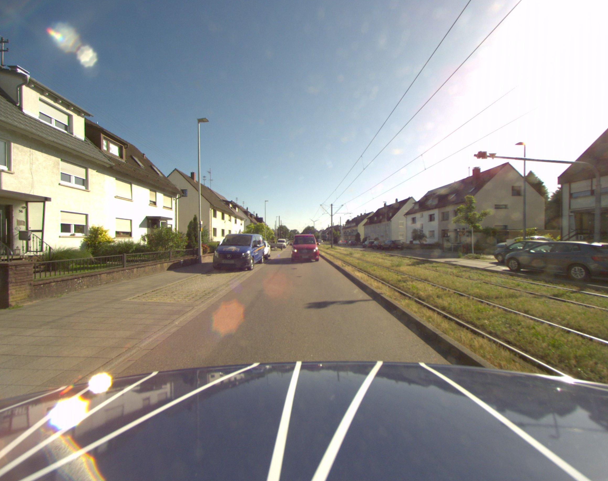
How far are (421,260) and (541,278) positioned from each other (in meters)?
8.54

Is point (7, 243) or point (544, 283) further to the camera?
point (7, 243)

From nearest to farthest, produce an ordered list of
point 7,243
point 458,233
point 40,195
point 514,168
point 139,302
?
1. point 139,302
2. point 7,243
3. point 40,195
4. point 458,233
5. point 514,168

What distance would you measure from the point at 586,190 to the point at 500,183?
13.3 meters

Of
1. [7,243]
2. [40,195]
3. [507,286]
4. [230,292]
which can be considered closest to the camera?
[230,292]

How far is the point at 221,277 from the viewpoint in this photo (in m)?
10.4

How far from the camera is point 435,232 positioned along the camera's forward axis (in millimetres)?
40922

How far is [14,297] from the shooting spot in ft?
16.4

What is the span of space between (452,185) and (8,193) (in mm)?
48444

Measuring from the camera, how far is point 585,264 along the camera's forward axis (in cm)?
864

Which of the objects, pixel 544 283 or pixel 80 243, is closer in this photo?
pixel 544 283

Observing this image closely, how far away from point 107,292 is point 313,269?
8.87 m

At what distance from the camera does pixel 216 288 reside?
27.1 feet

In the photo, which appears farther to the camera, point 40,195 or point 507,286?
point 40,195

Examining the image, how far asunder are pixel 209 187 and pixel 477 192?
4219 cm

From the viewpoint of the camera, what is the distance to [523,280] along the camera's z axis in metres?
9.35

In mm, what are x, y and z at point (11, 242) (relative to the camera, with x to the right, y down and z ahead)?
(-12385, 108, 9839)

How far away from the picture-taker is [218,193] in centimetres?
4810

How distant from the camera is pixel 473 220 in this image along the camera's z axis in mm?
19050

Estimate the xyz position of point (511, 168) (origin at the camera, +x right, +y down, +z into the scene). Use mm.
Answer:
(27109, -9433, 32041)

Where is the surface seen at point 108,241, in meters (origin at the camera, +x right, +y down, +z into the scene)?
(-11.51, 0.05, 13.83)

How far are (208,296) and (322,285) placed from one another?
389 centimetres

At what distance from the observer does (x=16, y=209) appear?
393 inches
